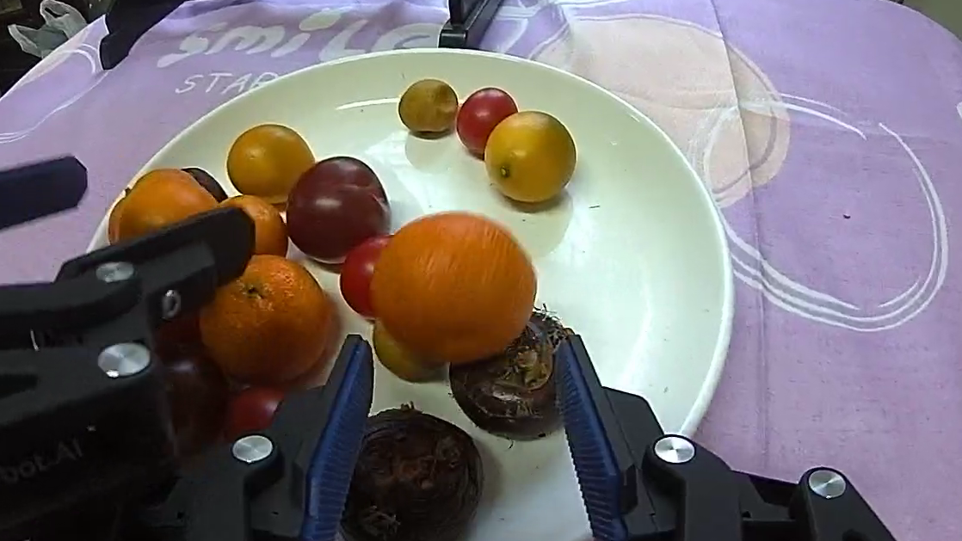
(1) Suppose a cable pulls the orange at <455, 279> and the small yellow fruit at <532, 155> toward the lens at the same speed. Does the small yellow fruit at <532, 155> arrive first?
Solution: no
(2) If the white plate at <632, 260> is the target, which direction of camera turn would correct the aim, left or right?
Solution: right
(3) Looking from the bottom of the picture upward, is the orange at <455, 279> seen later than the small yellow fruit at <532, 155>?
Solution: no
